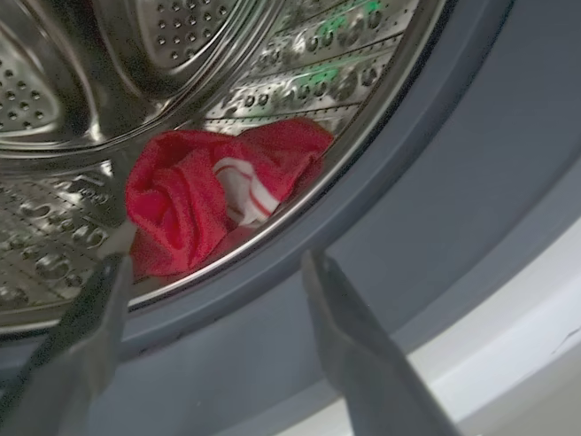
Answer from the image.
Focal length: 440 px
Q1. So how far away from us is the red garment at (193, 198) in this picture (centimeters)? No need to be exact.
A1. 26 centimeters

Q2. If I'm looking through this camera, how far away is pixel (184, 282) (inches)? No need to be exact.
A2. 9 inches

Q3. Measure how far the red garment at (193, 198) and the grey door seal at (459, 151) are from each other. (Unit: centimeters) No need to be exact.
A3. 14 centimeters

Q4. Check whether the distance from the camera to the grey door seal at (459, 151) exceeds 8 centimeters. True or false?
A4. True

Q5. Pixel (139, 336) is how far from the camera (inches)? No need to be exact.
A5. 8 inches

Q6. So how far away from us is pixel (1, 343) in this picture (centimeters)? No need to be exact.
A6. 19 centimeters

